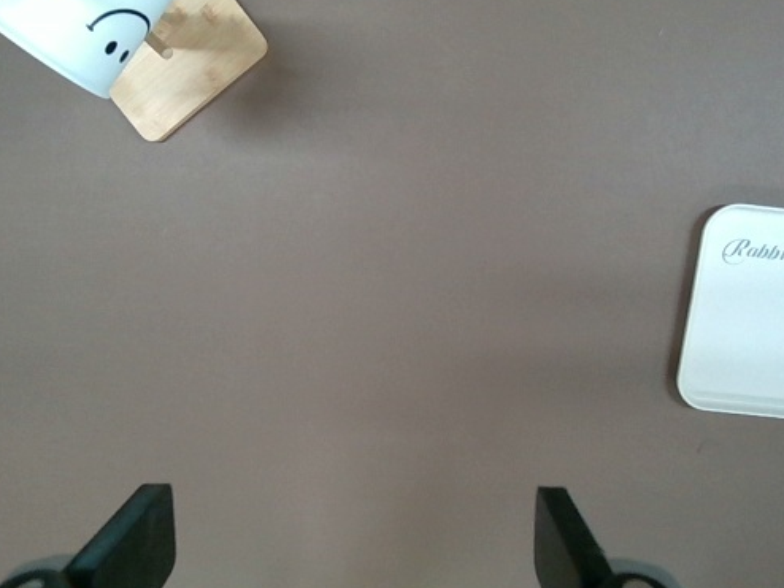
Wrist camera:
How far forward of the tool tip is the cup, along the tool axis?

approximately 202 millimeters

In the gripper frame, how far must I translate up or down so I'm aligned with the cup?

198 millimeters up

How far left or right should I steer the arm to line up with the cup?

168 millimeters left

